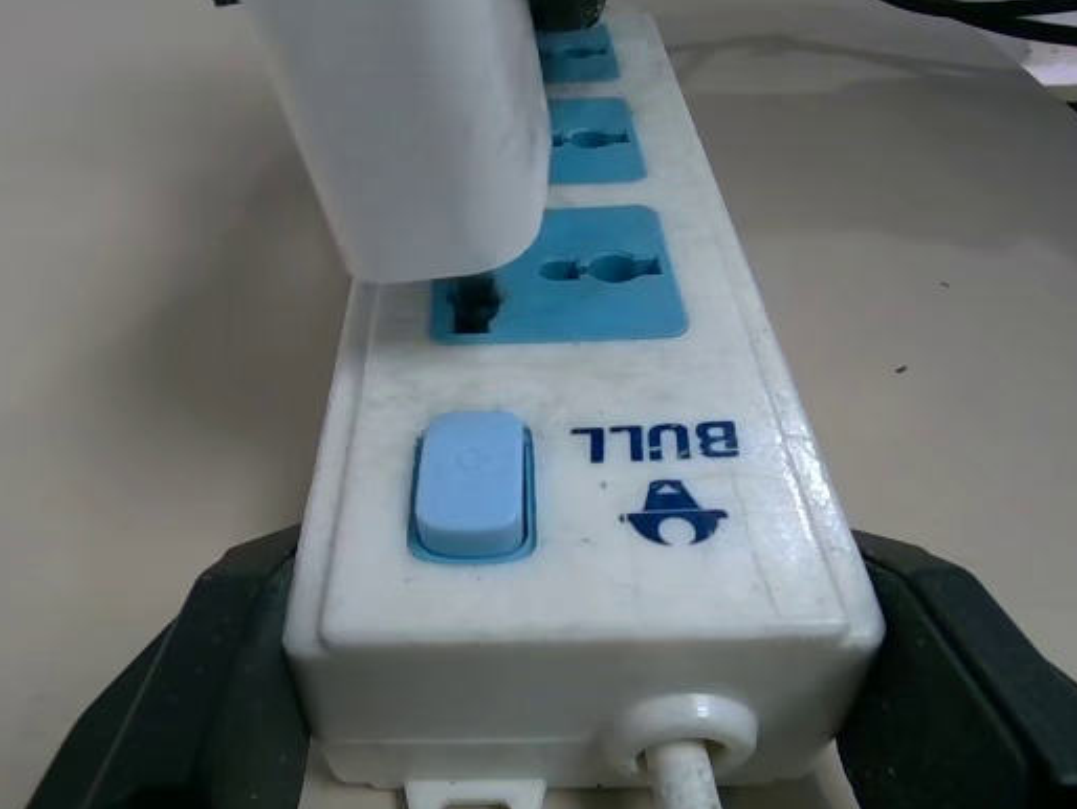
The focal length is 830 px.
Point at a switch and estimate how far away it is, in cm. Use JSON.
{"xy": [472, 449], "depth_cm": 8.7}
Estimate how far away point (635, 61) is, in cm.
16.5
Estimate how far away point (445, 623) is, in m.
0.076
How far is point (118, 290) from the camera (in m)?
0.168
